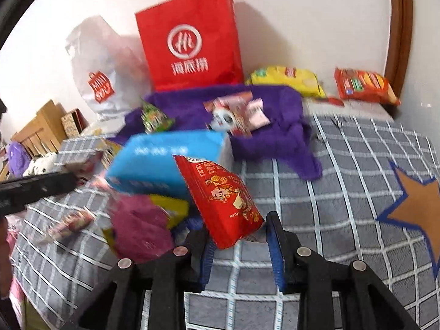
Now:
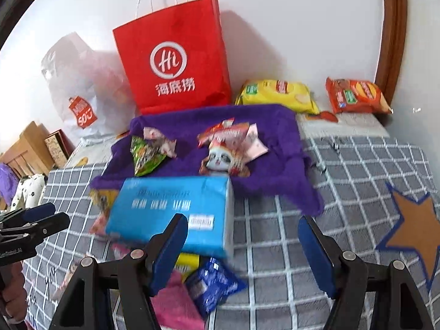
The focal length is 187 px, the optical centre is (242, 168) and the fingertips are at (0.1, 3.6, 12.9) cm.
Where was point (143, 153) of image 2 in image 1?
[154, 117]
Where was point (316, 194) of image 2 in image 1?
[314, 160]
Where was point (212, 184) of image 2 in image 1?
[211, 136]
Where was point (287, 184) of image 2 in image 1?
[285, 145]
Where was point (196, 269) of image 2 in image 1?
[183, 218]
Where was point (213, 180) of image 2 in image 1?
[213, 132]
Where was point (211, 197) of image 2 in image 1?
[208, 145]
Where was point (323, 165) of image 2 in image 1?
[323, 137]
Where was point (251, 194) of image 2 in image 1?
[250, 157]
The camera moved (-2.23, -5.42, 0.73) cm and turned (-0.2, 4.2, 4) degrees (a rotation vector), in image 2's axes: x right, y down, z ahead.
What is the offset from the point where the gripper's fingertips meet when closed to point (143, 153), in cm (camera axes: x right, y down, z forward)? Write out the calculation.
Match in image 1: (154, 117)
Lens distortion: too large to triangulate
Depth by eye ≈ 29.1 cm
Right of the camera ≈ -17.2 cm
Down from the camera ≈ -2.7 cm
Offset = (right, down, depth) - fingertips = (-17.2, -2.7, 29.1) - (0.1, 3.6, 12.9) = (-17.3, -6.3, 16.2) cm
Between the fingers? no
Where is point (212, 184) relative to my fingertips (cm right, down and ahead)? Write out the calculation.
Match in image 1: (211, 136)
Lens distortion: small
Without the rotation = (211, 136) rotated by (0.2, -4.2, -4) degrees = (194, 138)
Parallax in y = 138 - 184 = -46 px
Pixels from centre = 138 - 168 = -30 px
Depth = (focal length * move down - pixels from centre * move ahead) / parallax = (187 * (-5.42) - (-30) * 0.73) / (-46) = (-1013.54 - (-21.9)) / (-46) = -991.64 / (-46) = 21.6 cm
Right of the camera = (x - centre x) * depth / focal length = (212 - 242) * 21.6 / 187 = -3.5 cm
Down from the camera = (y - centre y) * depth / focal length = (184 - 168) * 21.6 / 187 = 1.8 cm
Offset = (right, down, depth) - fingertips = (-3.5, 1.8, 21.6) - (0.1, 3.6, 12.9) = (-3.6, -1.8, 8.7) cm
Between the fingers? no
